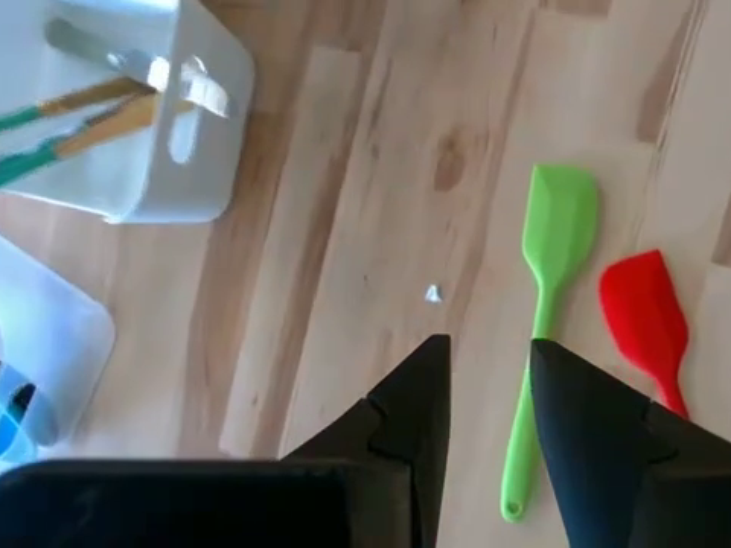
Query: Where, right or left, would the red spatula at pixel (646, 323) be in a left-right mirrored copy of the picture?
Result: Left.
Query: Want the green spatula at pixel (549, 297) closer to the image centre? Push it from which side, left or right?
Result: Right.
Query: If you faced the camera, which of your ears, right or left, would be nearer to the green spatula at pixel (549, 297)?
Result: Left.
